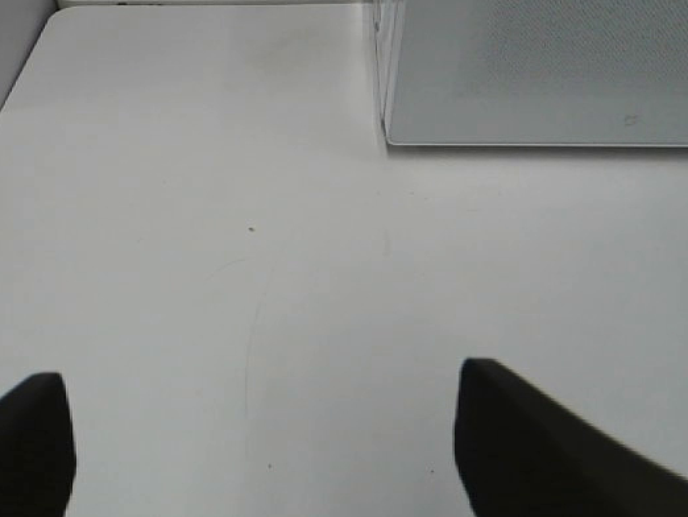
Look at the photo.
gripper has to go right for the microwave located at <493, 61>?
Yes.
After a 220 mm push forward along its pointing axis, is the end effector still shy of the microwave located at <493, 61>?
Yes.
